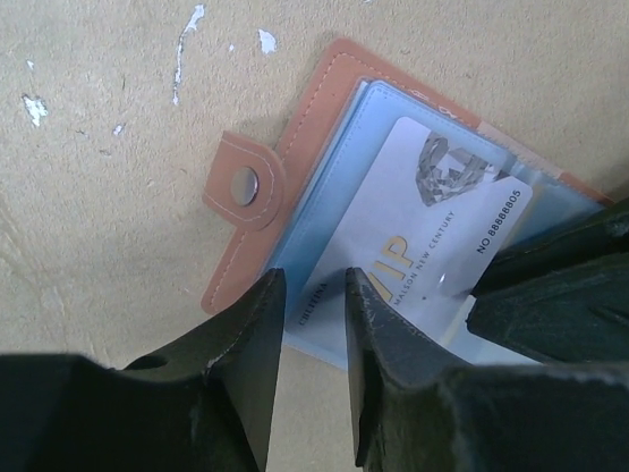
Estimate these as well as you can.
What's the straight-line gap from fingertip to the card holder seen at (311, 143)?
About 4.5 centimeters from the card holder seen at (311, 143).

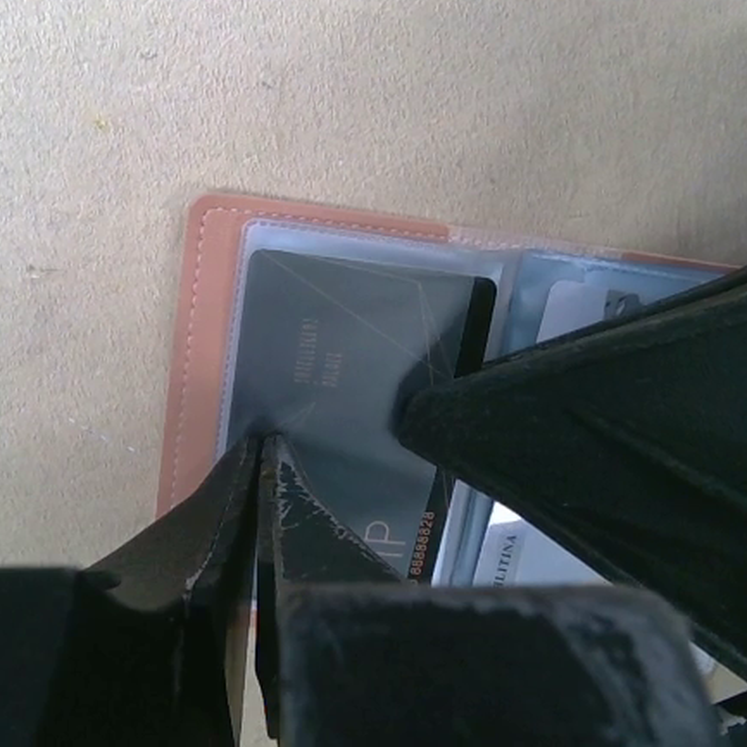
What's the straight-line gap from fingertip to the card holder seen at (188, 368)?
About 2.4 centimeters from the card holder seen at (188, 368).

